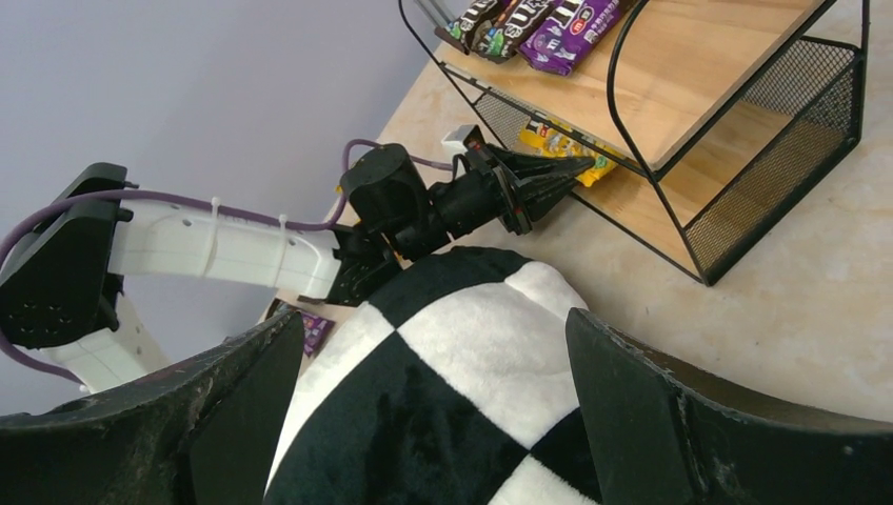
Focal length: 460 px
### Going by the photo, to move the checkered cushion at pixel (x=435, y=420) to where the purple candy bag at pixel (x=578, y=23) is, would you go right or left?
right

### Say left or right: where is the gripper relative to the yellow candy bag at pixel (x=543, y=142) in the picture?
left

### If the gripper were moved 23 inches forward, would its fingertips stop short of the yellow candy bag at pixel (x=543, y=142)? Return a boolean.
False

